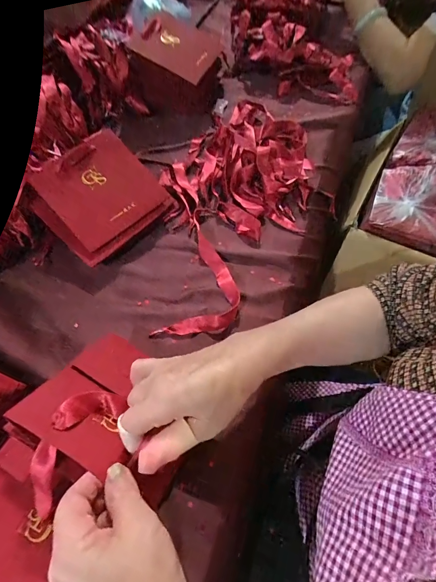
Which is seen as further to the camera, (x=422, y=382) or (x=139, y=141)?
(x=139, y=141)

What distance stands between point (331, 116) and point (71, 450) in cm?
64.3

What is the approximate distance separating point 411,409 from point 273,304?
0.20 meters

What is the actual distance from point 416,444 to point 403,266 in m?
0.20

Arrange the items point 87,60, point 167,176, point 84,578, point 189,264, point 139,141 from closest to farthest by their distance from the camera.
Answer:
point 84,578, point 189,264, point 167,176, point 87,60, point 139,141

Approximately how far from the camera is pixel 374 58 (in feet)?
2.78

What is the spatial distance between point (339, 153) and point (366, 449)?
570 millimetres

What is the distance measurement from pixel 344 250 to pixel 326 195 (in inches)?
4.34

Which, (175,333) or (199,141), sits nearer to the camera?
(175,333)

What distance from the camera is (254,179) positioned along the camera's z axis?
49.5 centimetres

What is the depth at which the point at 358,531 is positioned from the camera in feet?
0.69

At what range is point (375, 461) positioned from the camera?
0.25m

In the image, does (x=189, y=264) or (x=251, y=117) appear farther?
(x=251, y=117)

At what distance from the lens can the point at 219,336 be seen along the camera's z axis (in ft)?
1.29

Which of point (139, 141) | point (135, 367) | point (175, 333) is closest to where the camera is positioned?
point (135, 367)

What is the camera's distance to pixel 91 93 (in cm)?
60.1

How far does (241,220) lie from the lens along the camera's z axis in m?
0.47

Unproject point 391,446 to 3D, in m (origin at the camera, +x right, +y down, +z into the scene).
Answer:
(0.130, 0.116, 0.237)

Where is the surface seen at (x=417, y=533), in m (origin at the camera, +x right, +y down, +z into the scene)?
(0.114, 0.138, 0.180)

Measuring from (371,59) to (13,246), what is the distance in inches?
38.76

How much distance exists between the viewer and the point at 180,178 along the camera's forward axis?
1.715ft

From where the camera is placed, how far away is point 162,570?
0.18 m

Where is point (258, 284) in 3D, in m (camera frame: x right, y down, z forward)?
(0.054, -0.008, 0.419)
